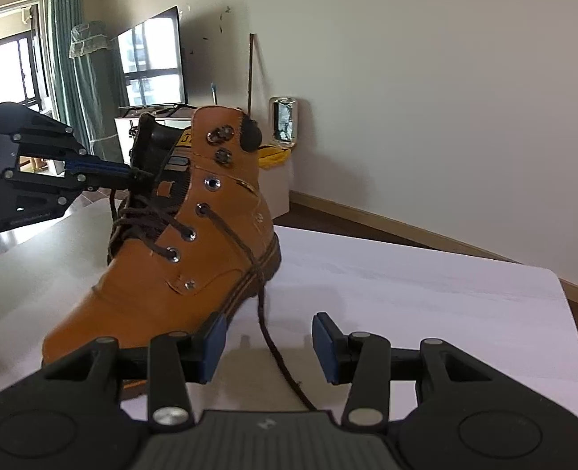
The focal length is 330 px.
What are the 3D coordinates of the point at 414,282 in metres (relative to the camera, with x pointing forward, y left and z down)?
(0.330, -0.133, 0.049)

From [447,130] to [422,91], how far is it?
202 millimetres

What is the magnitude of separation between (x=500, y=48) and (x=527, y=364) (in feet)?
4.265

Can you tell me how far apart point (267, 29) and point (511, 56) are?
130.0 cm

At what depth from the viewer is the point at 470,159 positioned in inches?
50.19

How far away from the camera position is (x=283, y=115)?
1.806 m

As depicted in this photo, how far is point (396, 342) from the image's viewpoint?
260 mm

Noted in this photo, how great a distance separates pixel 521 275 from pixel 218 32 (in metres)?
2.208

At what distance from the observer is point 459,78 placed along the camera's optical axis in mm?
1144

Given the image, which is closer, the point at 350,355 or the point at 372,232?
the point at 350,355

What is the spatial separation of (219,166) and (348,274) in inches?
7.16

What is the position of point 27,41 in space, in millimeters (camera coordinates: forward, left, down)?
(2873, 3514, -2734)

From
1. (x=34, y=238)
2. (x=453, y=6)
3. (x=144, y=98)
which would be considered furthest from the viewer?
(x=144, y=98)

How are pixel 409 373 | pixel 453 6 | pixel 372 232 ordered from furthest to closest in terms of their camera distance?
pixel 372 232 > pixel 453 6 > pixel 409 373

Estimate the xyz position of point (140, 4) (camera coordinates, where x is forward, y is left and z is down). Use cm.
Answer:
(223.0, 129.4, -211.1)

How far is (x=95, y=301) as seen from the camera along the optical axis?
0.732ft

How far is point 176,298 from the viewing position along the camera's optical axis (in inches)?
9.54

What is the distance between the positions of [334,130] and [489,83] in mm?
846

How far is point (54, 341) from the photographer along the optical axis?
19.0 cm

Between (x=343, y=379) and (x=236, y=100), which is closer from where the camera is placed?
(x=343, y=379)

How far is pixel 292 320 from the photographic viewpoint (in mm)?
292

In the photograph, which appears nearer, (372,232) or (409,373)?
(409,373)

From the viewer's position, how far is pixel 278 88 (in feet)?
5.844
